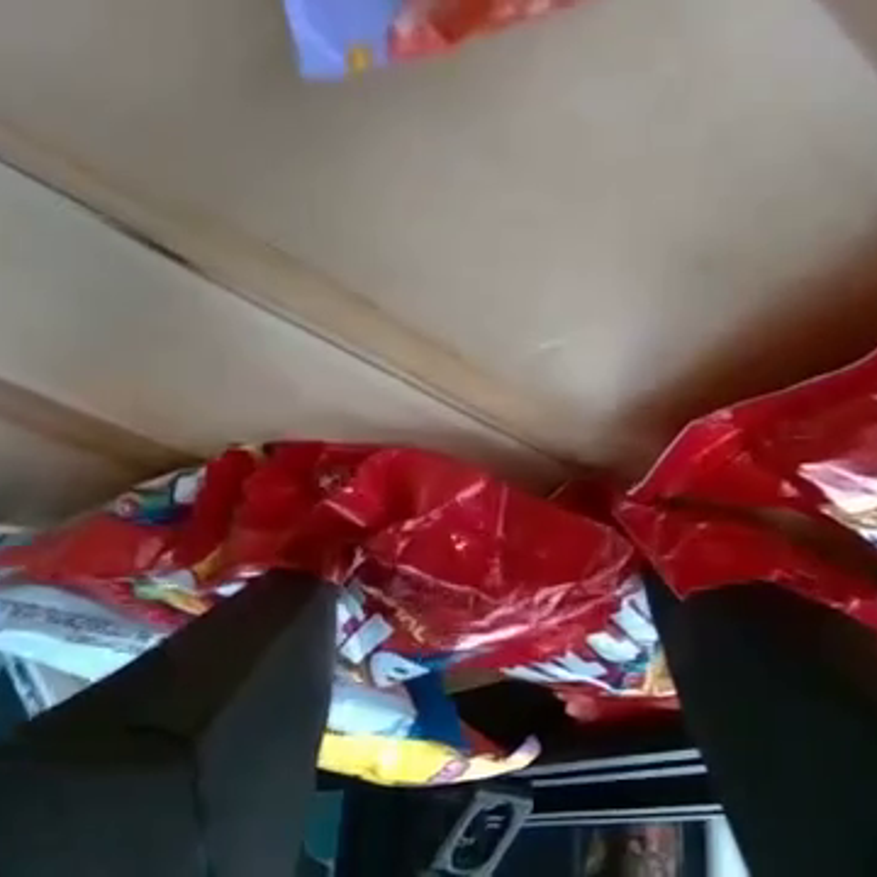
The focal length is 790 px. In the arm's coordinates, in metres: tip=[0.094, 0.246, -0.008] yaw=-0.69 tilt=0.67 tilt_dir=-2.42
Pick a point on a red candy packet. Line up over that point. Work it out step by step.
Red candy packet: at (447, 573)
Where the gripper would land: (513, 571)
Error right in the picture: about -0.009 m
Error up in the picture: about 0.007 m
Picture right, in the arm's axes = (cos(yaw), sin(yaw)) = (cos(-0.69), sin(-0.69)) = (0.771, -0.637)
Picture up, in the arm's axes = (-sin(yaw), cos(yaw)) = (0.637, 0.771)
Move = error right * picture right + error up * picture up = -0.009 * (0.771, -0.637) + 0.007 * (0.637, 0.771) = (-0.002, 0.011) m
Goal = tip + move = (0.094, 0.246) + (-0.002, 0.011) = (0.092, 0.257) m
Length of the move = sqrt((-0.002)^2 + 0.011^2) = 0.011 m
Lined up before moving (within 0.02 m)? 0.011 < 0.02, so yes
